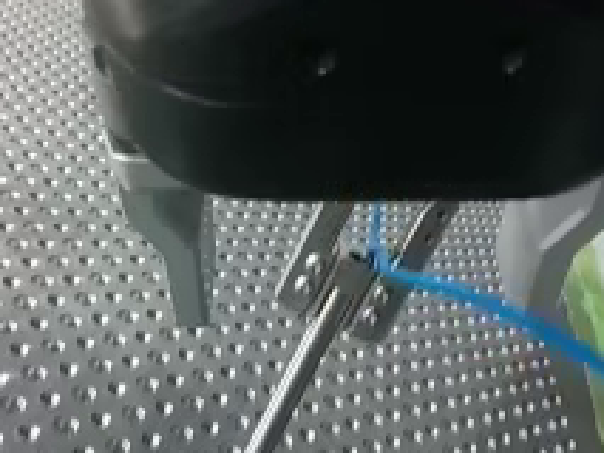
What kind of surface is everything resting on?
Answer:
It is a shiny metal surface covered in a pattern of small dimples.
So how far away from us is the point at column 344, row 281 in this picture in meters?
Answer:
0.224 meters
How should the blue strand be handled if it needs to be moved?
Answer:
Gently, without yanking or snagging it.
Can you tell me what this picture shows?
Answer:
A black gripper with two grey fingers hovers over a dimpled metal surface, where a shiny metal tool and a bright blue cord-like strand lie beneath it.
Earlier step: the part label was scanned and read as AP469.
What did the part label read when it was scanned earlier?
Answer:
The part label read AP469.
